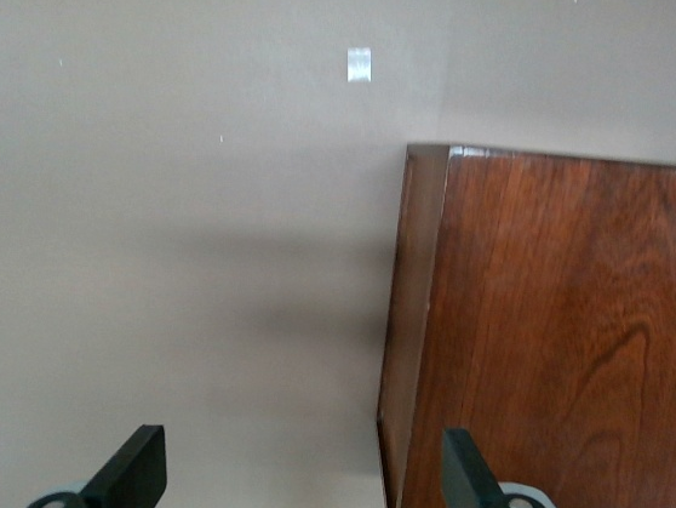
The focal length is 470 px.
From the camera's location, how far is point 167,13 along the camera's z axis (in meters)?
0.482

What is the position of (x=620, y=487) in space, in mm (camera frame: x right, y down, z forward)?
(226, 187, 370)

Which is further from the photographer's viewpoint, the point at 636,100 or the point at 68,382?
the point at 68,382

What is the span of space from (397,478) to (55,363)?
17.47 inches

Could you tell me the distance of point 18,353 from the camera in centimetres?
56.8

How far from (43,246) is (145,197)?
5.47 inches

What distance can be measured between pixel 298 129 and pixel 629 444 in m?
0.417

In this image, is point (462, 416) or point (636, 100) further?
point (636, 100)

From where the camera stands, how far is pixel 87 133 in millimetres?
509

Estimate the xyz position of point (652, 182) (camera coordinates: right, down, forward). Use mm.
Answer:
(211, -48, 315)

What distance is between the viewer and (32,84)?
1.632 feet

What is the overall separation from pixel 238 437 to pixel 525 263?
0.437m

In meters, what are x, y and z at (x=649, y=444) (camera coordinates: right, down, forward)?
(0.242, 0.148, 0.361)

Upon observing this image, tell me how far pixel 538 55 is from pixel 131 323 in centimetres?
54.7

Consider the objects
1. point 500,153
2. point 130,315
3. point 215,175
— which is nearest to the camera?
point 500,153

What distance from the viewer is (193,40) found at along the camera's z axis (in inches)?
19.21

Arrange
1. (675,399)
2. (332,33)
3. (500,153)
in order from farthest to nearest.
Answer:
(332,33)
(675,399)
(500,153)

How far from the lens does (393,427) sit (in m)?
0.443

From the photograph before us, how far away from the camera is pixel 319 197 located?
526 millimetres

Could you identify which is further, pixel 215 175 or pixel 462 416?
pixel 215 175

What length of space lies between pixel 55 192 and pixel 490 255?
1.553ft

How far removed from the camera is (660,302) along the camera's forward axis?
1.097 ft

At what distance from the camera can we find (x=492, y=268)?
0.327m
